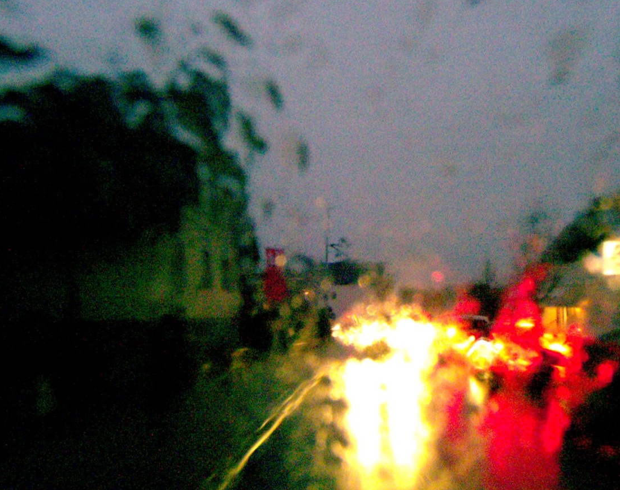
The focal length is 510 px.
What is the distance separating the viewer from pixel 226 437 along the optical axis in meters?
6.99

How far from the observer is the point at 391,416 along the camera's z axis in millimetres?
8441

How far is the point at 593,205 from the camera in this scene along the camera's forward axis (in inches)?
2023

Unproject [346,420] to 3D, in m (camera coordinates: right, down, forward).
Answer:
(0.58, 2.93, 8.24)

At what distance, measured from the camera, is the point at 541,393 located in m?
11.5

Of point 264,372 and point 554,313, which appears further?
point 554,313

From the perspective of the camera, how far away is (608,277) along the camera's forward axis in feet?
74.3

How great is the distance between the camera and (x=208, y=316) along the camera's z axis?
638 inches

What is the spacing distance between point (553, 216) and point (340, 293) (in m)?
44.5

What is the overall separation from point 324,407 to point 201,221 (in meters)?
8.16

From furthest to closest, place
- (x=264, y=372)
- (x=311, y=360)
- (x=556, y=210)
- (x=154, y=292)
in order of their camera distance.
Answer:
(x=556, y=210) > (x=311, y=360) > (x=264, y=372) > (x=154, y=292)

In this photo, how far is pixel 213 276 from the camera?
17.0 m

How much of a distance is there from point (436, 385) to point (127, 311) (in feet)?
25.5

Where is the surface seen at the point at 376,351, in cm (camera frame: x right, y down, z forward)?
(300, 486, 2301)

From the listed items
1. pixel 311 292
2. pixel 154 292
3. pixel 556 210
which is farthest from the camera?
pixel 311 292

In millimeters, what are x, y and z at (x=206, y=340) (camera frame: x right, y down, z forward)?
(-3194, 2931, 15697)

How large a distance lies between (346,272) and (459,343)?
48331 mm

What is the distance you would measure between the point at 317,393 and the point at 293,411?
2628 millimetres

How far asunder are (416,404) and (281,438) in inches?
141

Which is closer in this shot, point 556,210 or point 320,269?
point 556,210

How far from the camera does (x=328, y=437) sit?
7240 millimetres

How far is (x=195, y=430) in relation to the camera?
24.5 feet
